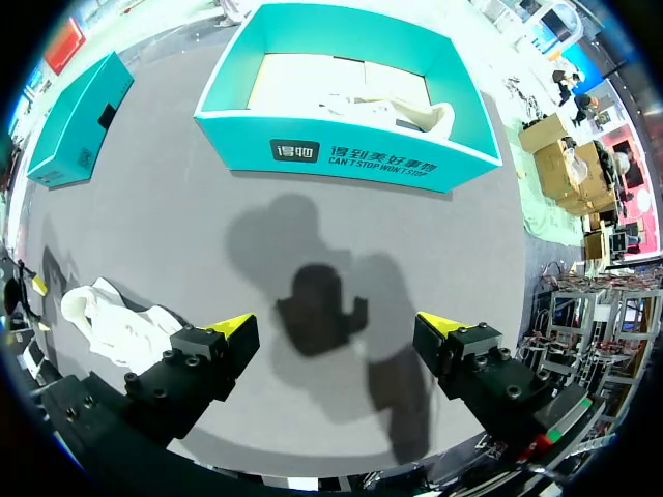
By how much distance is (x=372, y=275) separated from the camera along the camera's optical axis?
0.31m

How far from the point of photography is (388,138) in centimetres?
20.4

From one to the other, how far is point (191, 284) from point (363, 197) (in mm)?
292

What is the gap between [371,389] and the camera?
29.3 centimetres

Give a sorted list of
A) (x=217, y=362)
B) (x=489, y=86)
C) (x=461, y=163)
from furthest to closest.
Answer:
(x=489, y=86), (x=461, y=163), (x=217, y=362)

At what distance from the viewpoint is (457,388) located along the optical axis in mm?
64

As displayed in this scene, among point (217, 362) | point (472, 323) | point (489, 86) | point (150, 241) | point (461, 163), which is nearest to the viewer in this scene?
point (217, 362)

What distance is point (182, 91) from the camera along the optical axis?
0.968 feet

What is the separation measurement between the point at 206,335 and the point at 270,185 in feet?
0.88

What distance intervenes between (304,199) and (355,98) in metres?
0.16

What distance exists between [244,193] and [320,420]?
38.8 centimetres

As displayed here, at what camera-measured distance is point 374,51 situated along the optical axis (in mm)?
321

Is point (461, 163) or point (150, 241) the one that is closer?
point (461, 163)

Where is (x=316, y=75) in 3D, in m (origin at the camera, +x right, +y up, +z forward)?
(-0.038, 0.312, 0.333)

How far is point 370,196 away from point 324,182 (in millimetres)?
72

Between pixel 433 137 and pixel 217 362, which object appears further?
pixel 433 137

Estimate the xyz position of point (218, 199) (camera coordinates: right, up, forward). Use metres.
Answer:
(-0.176, 0.059, 0.291)

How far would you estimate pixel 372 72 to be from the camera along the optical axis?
0.35 meters

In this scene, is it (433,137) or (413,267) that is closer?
(433,137)

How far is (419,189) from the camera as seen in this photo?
13.48 inches

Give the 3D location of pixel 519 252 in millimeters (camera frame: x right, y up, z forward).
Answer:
(423, -31, 377)

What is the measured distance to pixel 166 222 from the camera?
0.27 m

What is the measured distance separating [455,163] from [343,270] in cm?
21.1
